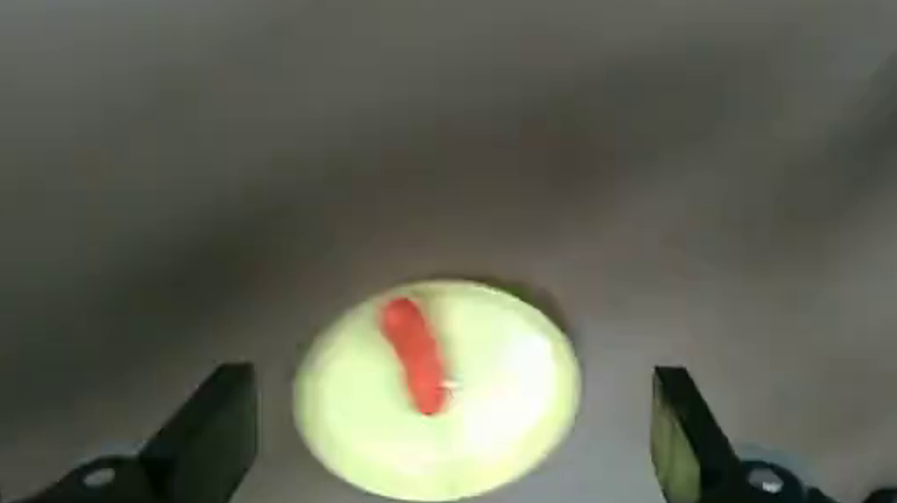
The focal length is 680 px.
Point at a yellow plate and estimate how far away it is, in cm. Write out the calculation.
Position in the image: (483, 418)
Opposite edges: (295, 390), (579, 390)
Size in the image = 579 − 295 = 284 px
Real size ≈ 19.1 cm
Distance = focal length × real size / size in the image = 680 × 19.1 / 284 = 45.7 cm
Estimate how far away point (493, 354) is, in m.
0.457
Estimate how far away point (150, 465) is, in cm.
10.5
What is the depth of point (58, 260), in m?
0.388
